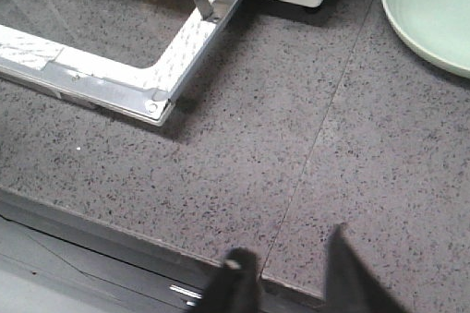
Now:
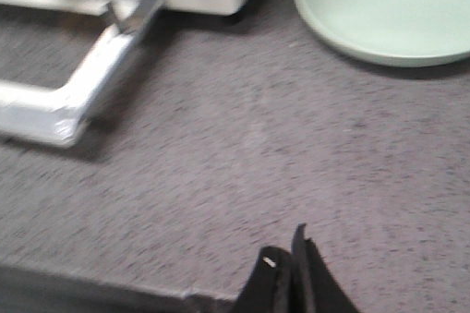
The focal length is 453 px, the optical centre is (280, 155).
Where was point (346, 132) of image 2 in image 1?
[419, 142]
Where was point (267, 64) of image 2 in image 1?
[345, 60]
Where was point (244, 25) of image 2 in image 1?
[323, 15]
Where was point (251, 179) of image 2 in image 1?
[322, 178]
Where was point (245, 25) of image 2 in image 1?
[324, 15]
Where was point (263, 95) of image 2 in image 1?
[339, 93]
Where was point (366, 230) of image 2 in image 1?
[430, 244]
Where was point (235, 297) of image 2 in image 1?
[300, 290]
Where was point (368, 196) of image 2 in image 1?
[436, 211]
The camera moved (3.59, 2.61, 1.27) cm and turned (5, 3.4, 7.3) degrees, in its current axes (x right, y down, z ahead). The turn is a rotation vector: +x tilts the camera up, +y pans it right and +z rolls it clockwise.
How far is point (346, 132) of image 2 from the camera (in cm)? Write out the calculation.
Match in image 1: (419, 142)
Lens distortion: small
Corrected for the turn = (419, 142) rotated by (-5, -3.4, -7.3) degrees = (390, 166)
Disparity in x = 390 - 346 = 44 px
Pixels from centre = 390 - 280 = 110 px
Depth = (focal length * move right - pixels from centre * move ahead) / disparity = (453 * 3.59 - 110 * 1.27) / 44 = (1626.27 - 139.7) / 44 = 1486.57 / 44 = 33.8 cm
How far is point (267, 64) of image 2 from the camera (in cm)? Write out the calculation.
Match in image 1: (345, 60)
Lens distortion: small
Corrected for the turn = (345, 60) rotated by (-5, -3.4, -7.3) degrees = (307, 95)
Disparity in x = 307 - 267 = 40 px
Pixels from centre = 307 - 280 = 27 px
Depth = (focal length * move right - pixels from centre * move ahead) / disparity = (453 * 3.59 - 27 * 1.27) / 40 = (1626.27 - 34.29) / 40 = 1591.98 / 40 = 39.8 cm
